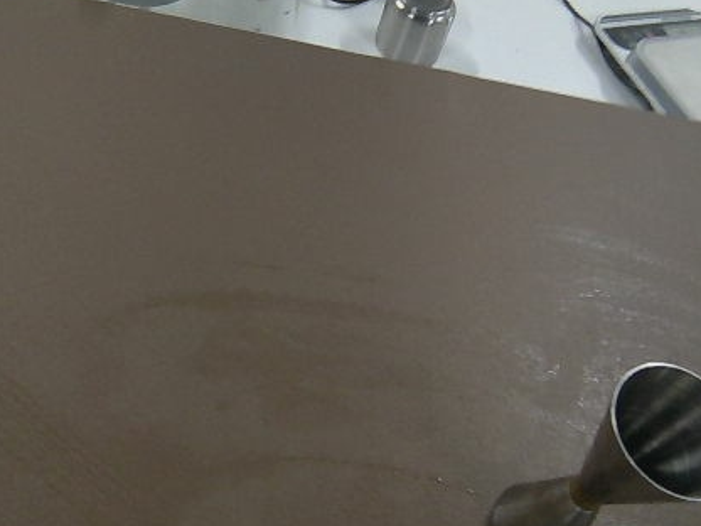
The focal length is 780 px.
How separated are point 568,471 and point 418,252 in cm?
13.6

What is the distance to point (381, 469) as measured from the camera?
0.34 m

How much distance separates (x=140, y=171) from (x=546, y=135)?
25.0cm

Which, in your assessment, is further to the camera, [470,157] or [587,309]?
[470,157]

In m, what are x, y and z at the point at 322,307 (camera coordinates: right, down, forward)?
(-0.014, 0.022, 0.387)

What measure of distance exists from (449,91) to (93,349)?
0.27 m

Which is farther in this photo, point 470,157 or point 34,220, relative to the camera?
point 470,157

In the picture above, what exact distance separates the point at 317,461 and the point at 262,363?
53mm

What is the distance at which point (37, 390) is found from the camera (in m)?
0.33

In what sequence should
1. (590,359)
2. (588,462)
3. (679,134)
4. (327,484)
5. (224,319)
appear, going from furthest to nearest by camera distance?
(679,134) → (590,359) → (224,319) → (327,484) → (588,462)

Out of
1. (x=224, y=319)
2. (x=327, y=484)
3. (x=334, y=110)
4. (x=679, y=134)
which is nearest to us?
(x=327, y=484)

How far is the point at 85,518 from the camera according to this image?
307mm

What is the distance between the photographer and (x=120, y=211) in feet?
1.29

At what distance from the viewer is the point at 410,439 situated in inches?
14.05

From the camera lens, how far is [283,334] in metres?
0.37

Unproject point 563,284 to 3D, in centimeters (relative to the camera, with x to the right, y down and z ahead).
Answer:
(11.8, 1.2, 43.1)

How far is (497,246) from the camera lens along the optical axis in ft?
1.43

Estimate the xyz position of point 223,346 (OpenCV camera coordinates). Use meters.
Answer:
(-0.059, 0.039, 0.363)

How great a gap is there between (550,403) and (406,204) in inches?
5.25

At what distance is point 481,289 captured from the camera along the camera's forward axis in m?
0.41

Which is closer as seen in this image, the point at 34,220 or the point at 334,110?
the point at 34,220

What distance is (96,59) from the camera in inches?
17.59

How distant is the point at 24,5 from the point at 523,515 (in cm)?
38.4
